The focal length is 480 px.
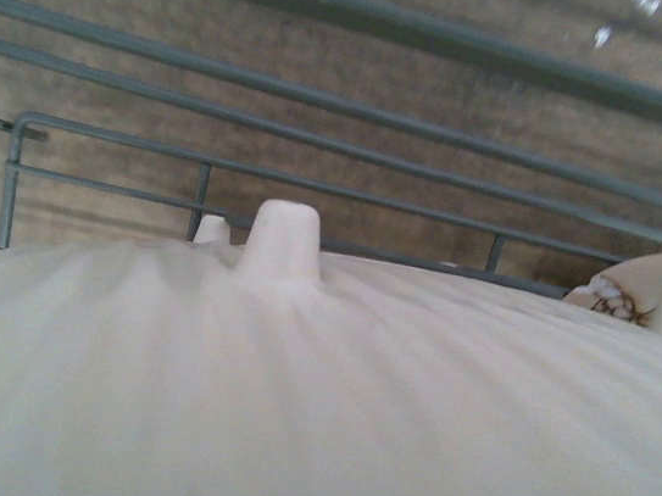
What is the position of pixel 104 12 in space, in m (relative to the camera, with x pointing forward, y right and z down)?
(0.167, -0.079, -0.082)

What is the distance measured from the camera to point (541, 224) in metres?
0.195

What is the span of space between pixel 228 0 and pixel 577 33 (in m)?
0.130

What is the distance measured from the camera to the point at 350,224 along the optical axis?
0.617 ft

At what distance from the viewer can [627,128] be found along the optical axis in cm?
19.2

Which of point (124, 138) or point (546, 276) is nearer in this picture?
point (124, 138)

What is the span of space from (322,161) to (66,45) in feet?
0.325

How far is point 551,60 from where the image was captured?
184 millimetres

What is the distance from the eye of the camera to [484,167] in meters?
0.189

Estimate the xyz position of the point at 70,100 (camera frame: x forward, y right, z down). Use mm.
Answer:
(171, -94, -53)

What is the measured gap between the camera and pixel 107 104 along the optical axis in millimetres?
173

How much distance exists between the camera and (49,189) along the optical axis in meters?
0.176

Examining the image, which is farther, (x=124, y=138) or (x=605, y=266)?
(x=605, y=266)

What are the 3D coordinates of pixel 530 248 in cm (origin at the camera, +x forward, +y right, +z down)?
(19.7, 8.2, 0.0)

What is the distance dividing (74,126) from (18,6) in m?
0.042

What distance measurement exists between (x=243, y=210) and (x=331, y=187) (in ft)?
0.114

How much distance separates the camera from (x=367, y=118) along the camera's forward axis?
0.182m

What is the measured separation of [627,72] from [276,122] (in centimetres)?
13.7

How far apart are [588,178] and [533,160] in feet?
0.081

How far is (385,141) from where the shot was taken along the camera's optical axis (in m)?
0.184
